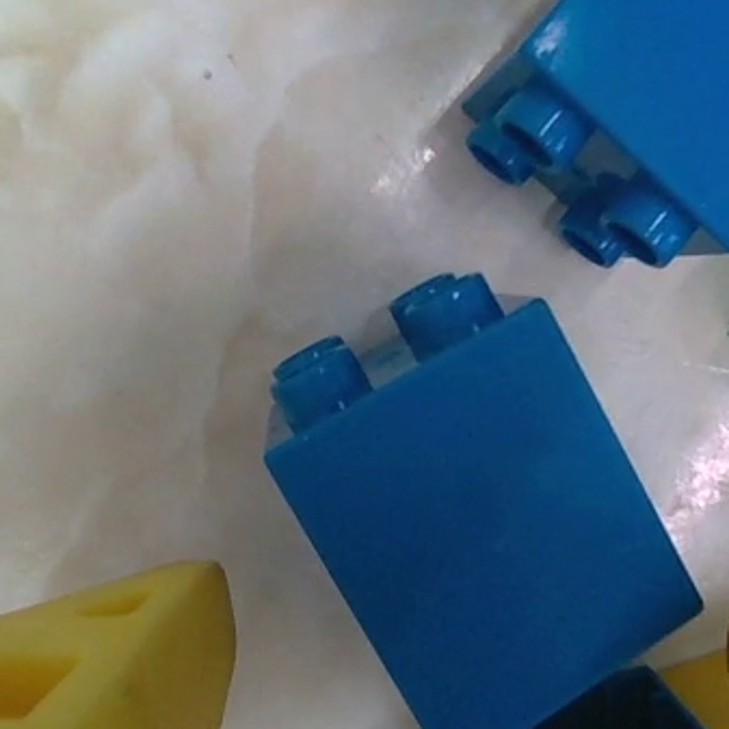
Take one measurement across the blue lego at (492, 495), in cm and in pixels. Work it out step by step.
True span ~ 3.1 cm
Edges: (339, 587), (609, 427)
Span in pixels = sqrt((609 - 339)**2 + (587 - 427)**2) = 314 px
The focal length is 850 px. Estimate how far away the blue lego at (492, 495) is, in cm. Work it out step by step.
Distance = focal length * true span / span in pixels = 850 * 3.1 / 314 = 8.4 cm
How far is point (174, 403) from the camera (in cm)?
10.8
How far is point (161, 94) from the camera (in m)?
0.11
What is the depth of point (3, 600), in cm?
10.5
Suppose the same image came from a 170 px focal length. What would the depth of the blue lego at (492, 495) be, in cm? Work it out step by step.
Distance = focal length * true span / span in pixels = 170 * 3.1 / 314 = 1.7 cm
